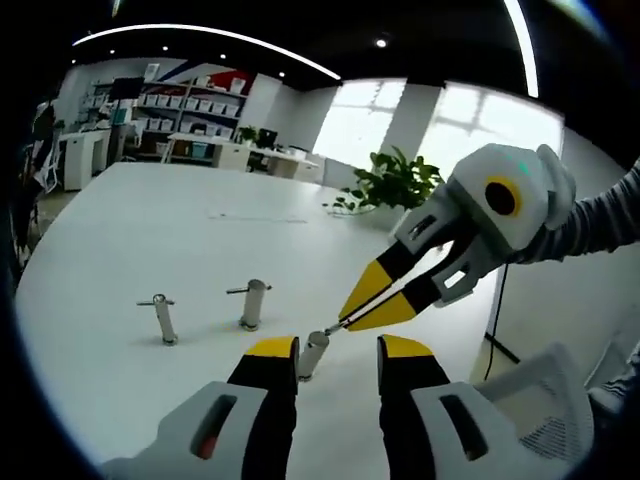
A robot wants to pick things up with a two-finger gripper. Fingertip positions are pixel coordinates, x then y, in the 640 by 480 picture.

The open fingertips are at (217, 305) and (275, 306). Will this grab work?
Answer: Yes

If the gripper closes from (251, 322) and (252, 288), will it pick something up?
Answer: Yes

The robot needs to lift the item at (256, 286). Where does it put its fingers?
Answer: [[217, 308], [274, 301]]

